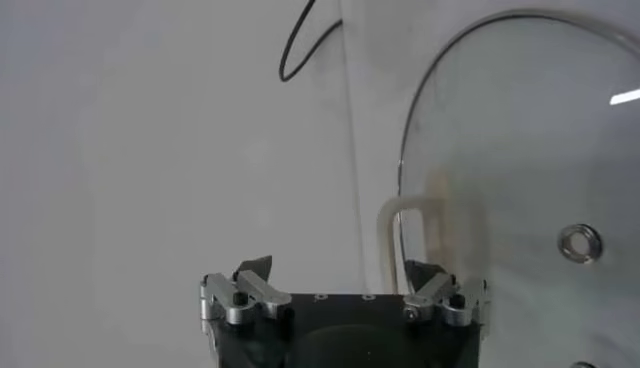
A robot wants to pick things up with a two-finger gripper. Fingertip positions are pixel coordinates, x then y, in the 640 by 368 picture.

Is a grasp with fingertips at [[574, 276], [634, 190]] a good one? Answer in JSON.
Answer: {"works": true}

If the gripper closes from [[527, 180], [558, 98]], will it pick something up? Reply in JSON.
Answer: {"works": false, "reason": "misses"}

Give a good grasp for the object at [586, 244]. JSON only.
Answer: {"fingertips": [[587, 194], [623, 291]]}

